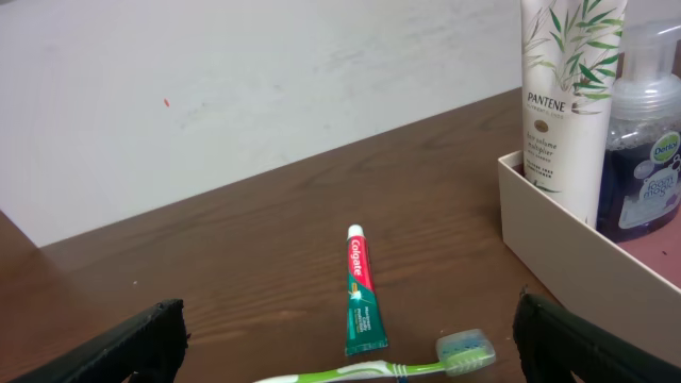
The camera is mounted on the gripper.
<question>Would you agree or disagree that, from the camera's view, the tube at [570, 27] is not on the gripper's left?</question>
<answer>Agree.</answer>
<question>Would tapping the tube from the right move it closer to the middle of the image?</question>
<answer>Yes.</answer>
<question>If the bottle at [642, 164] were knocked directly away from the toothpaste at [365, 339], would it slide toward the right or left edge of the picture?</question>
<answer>Right.</answer>
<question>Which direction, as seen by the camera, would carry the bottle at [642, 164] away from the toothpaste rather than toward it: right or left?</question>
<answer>Right.</answer>
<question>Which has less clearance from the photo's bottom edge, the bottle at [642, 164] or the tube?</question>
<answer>The bottle.</answer>
